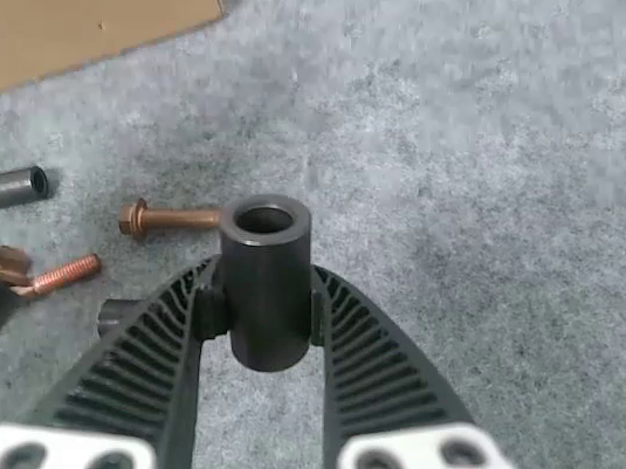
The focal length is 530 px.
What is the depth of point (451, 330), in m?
0.227
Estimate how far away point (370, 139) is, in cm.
27.3
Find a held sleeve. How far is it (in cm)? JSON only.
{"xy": [265, 260], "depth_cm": 10.8}
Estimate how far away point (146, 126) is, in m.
0.292
